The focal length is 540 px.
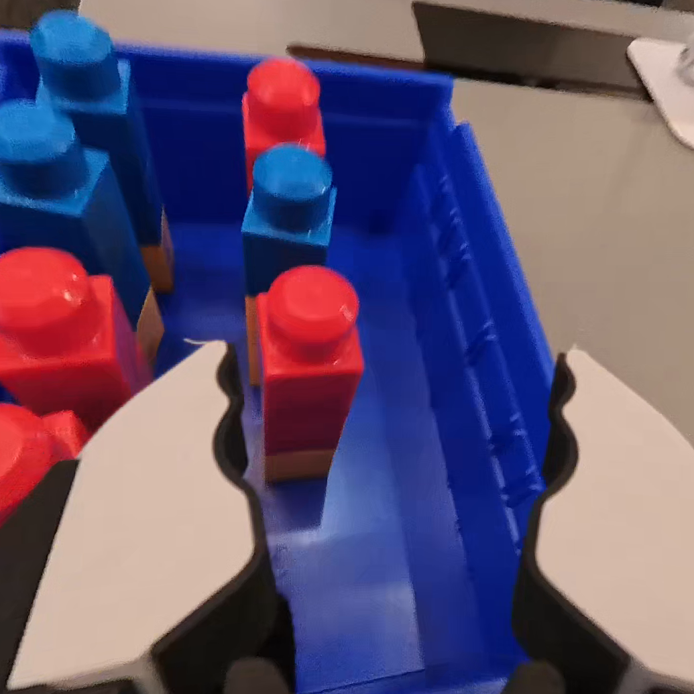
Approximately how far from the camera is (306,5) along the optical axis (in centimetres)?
49.9

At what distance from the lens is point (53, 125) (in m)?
0.19

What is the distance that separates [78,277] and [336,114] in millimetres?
189

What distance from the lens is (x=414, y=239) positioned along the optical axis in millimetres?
332

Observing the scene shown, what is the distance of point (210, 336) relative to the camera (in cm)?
30.7

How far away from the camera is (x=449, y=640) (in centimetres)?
23.6

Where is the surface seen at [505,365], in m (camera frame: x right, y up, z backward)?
(0.070, -0.009, -0.229)

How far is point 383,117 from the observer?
0.30m

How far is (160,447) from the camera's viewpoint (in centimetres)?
9.3

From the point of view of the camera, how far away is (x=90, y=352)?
16.7 centimetres

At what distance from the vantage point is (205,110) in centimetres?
29.1

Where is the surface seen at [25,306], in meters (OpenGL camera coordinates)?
(-0.082, 0.010, -0.150)

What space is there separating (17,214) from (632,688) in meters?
0.22

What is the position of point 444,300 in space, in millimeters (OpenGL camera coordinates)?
(53, 23, -284)
